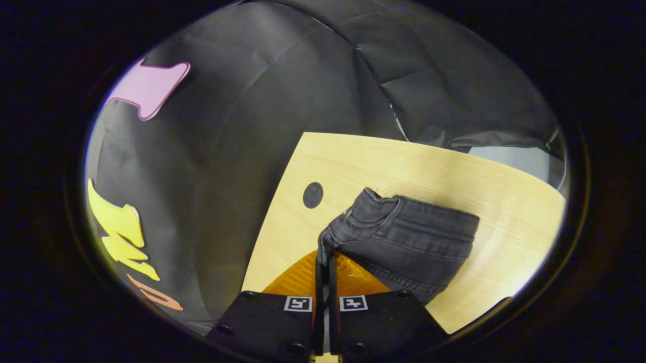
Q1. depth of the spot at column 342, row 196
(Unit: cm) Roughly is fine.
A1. I'd say 26 cm.

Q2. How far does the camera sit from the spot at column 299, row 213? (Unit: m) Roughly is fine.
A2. 0.32 m or so.

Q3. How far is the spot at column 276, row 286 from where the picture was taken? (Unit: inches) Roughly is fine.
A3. The depth is 3 in.

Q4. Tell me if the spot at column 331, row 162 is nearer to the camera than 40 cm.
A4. yes

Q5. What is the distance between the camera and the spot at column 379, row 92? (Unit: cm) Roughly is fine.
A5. Its depth is about 51 cm.

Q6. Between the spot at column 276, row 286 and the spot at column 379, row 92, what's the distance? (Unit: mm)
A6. About 693 mm apart.

